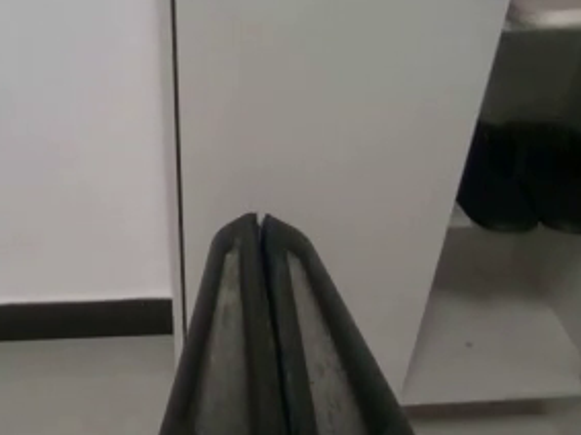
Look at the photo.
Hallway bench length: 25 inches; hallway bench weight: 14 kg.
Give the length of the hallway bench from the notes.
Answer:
The hallway bench is 25 inches long.
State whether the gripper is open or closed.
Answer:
The gripper is closed, with its two finger tips together.
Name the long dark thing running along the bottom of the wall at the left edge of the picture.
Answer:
A black baseboard
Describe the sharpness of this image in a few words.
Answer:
Soft and slightly blurry
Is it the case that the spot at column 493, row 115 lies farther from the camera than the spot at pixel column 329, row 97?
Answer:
yes
